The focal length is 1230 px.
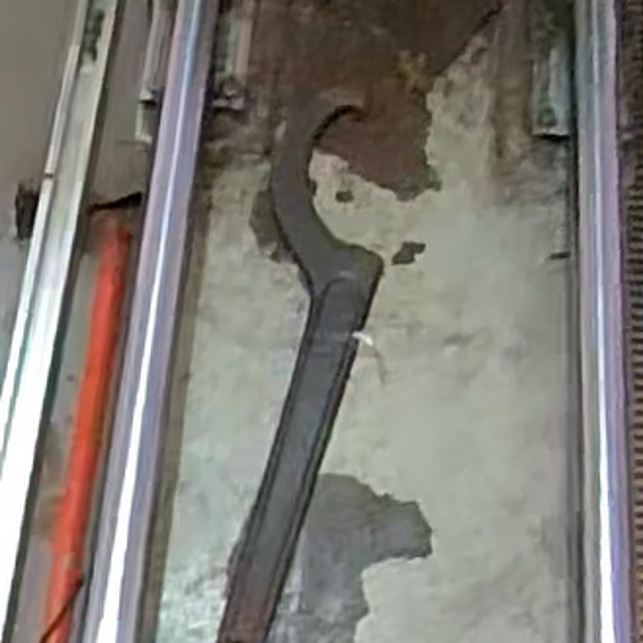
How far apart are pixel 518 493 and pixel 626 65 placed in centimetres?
27.6

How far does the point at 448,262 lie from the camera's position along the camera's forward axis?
701 millimetres

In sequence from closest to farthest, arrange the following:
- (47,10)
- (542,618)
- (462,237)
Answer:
(542,618) < (462,237) < (47,10)

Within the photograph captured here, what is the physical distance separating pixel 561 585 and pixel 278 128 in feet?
0.98

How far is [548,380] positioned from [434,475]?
82mm

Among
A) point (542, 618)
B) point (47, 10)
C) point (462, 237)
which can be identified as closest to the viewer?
point (542, 618)

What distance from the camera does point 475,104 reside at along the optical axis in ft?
2.39

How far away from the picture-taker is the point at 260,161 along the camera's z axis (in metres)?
0.71

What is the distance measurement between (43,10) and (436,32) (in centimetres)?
54.7

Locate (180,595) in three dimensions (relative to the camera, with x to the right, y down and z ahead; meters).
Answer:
(-0.070, 0.137, 0.633)

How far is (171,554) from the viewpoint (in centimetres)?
64.2

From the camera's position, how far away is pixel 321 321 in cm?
68.5

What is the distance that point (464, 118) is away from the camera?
72.8 cm

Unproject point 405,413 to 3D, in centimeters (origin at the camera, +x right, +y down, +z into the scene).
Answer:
(4.6, 5.0, 67.2)

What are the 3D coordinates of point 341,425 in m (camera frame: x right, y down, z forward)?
(0.011, 0.056, 0.668)

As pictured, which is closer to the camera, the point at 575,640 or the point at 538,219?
the point at 575,640

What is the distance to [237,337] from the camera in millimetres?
687

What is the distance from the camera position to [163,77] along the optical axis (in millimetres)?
725

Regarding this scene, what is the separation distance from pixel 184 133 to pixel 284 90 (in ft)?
0.21

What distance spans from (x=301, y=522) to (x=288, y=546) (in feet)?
0.05

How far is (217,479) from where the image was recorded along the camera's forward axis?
65.6cm

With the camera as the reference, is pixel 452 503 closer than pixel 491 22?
Yes

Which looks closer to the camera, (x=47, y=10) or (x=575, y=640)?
(x=575, y=640)
